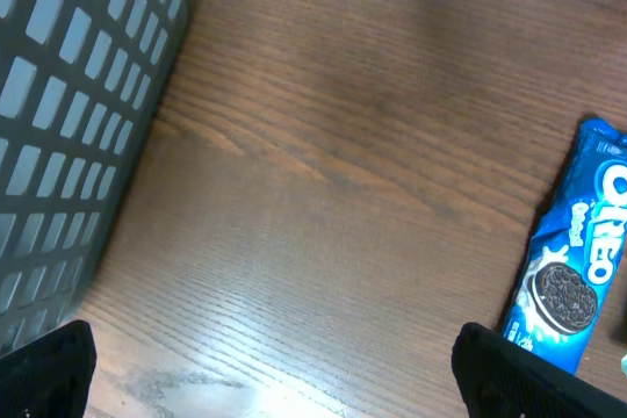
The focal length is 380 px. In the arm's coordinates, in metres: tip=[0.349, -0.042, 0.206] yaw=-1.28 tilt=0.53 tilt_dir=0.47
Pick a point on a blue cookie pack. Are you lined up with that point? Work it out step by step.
Blue cookie pack: at (576, 245)
Where the gripper would land: (296, 268)
Error right in the picture ~ 0.195 m
Error up in the picture ~ 0.022 m
Picture right, in the arm's axes = (cos(yaw), sin(yaw)) = (cos(-1.28), sin(-1.28)) = (0.287, -0.958)
Picture up, in the arm's axes = (-sin(yaw), cos(yaw)) = (0.958, 0.287)
Move = error right * picture right + error up * picture up = 0.195 * (0.287, -0.958) + 0.022 * (0.958, 0.287) = (0.077, -0.180) m
New position = tip + move = (0.349, -0.042) + (0.077, -0.180) = (0.426, -0.222) m
Length of the move = sqrt(0.077**2 + (-0.180)**2) = 0.196 m
Lined up (within 0.02 m)? 0.196 >= 0.02, so no
